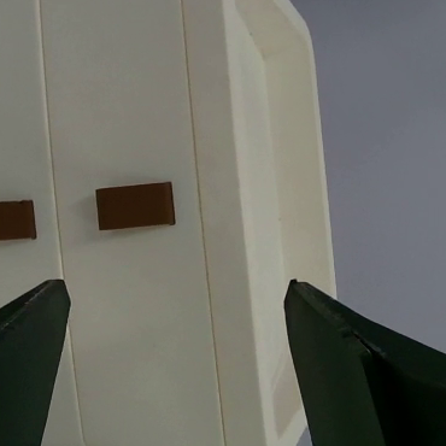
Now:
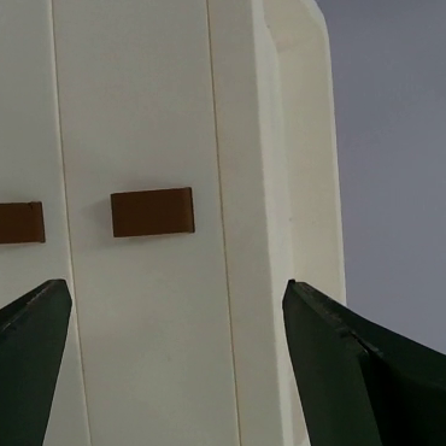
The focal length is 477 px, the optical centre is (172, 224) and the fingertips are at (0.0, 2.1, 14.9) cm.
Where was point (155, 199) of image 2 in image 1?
[138, 193]
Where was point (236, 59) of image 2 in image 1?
[211, 61]
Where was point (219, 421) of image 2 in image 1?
[204, 406]
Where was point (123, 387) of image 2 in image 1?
[112, 376]
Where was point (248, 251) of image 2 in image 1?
[226, 241]
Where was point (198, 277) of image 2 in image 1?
[179, 267]
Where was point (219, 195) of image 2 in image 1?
[198, 189]
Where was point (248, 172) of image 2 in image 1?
[224, 166]
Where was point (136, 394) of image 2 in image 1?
[125, 383]
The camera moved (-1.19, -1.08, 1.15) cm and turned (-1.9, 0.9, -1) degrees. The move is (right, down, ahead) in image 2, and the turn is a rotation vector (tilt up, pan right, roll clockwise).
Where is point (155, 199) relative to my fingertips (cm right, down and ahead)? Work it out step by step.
In image 1: (138, 193)
Lens distortion: small
Corrected for the turn = (138, 193) rotated by (1.9, -0.9, 1) degrees = (131, 176)
Shift in x = 131 - 155 = -24 px
Pixels from centre = 131 - 172 = -41 px
Depth = (focal length * move right - pixels from centre * move ahead) / shift = (477 * (-1.19) - (-41) * 1.15) / (-24) = (-567.63 - (-47.15)) / (-24) = -520.48 / (-24) = 21.7 cm
Right of the camera = (x - centre x) * depth / focal length = (155 - 172) * 21.7 / 477 = -0.8 cm
Down from the camera = (y - centre y) * depth / focal length = (199 - 224) * 21.7 / 477 = -1.1 cm
From the fingertips = (right, down, depth) - fingertips = (-0.8, -1.1, 21.7) - (0.0, 2.1, 14.9) = (-0.8, -3.2, 6.8) cm
Between the fingers? no
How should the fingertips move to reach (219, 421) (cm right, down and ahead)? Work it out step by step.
In image 1: (204, 406)
Lens distortion: small
Corrected for the turn = (204, 406) rotated by (1.9, -0.9, 1) degrees = (193, 388)
Shift in y = 388 - 421 = -33 px
Pixels from centre = 388 - 224 = 164 px
Depth = (focal length * move down - pixels from centre * move ahead) / shift = (477 * (-1.08) - 164 * 1.15) / (-33) = (-515.16 - 188.6) / (-33) = -703.76 / (-33) = 21.3 cm
Right of the camera = (x - centre x) * depth / focal length = (219 - 172) * 21.3 / 477 = 2.1 cm
Down from the camera = (y - centre y) * depth / focal length = (421 - 224) * 21.3 / 477 = 8.8 cm
From the fingertips = (right, down, depth) - fingertips = (2.1, 8.8, 21.3) - (0.0, 2.1, 14.9) = (2.1, 6.7, 6.4) cm
Between the fingers? no
